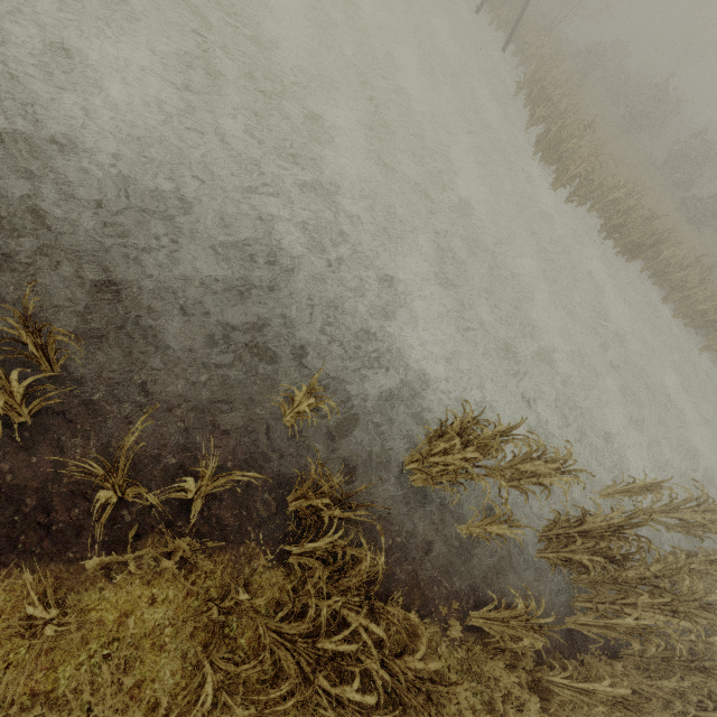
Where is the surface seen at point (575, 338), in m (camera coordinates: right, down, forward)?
(6.71, -0.61, 11.09)

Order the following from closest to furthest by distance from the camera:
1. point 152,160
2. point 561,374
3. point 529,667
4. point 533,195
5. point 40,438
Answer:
point 40,438
point 529,667
point 152,160
point 561,374
point 533,195

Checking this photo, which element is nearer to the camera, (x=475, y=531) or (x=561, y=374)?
(x=475, y=531)

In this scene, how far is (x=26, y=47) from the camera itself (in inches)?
242

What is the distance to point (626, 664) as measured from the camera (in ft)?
19.7

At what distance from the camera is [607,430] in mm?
9648

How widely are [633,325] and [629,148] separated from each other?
21308mm

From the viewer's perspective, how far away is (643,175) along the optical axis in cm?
2441

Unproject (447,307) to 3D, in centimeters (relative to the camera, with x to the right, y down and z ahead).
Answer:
(216, -123, 868)

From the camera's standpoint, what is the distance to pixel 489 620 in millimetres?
5121

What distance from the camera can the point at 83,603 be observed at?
352 centimetres

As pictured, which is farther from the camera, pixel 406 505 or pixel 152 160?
pixel 152 160

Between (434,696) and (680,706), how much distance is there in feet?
13.7

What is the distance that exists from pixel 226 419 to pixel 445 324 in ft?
17.6

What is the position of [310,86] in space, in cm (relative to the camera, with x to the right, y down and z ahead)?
(-135, -770, 1016)

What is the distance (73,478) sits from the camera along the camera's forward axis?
12.8 ft

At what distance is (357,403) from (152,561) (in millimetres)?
3476

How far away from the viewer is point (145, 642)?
142 inches

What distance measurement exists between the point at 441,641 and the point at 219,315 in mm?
5755

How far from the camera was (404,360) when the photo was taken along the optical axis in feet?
23.5

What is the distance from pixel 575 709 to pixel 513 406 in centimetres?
501

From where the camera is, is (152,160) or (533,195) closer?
(152,160)

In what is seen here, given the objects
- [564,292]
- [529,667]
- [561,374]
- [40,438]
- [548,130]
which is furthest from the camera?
[548,130]
